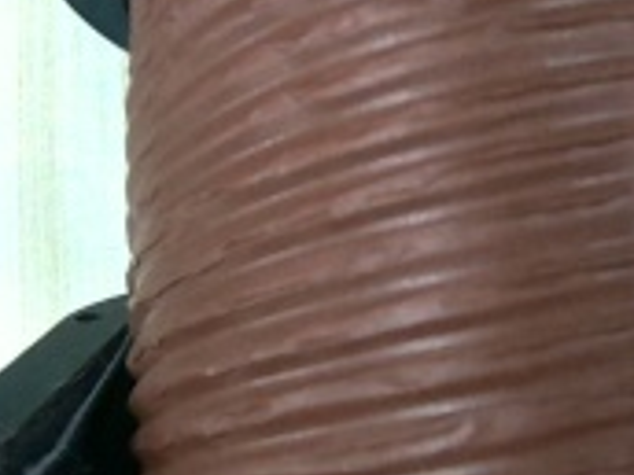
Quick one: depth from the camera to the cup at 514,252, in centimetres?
The camera is 5.2 centimetres from the cup at 514,252.
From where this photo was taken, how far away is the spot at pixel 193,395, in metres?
About 0.064 metres from the camera.
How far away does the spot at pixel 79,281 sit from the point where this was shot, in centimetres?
Estimated at 18.9 centimetres.
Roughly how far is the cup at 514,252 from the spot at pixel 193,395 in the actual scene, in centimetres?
Best guess: 2.8 centimetres.
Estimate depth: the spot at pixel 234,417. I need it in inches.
Roughly 2.4 inches from the viewpoint.
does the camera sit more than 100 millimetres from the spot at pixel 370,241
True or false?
False.
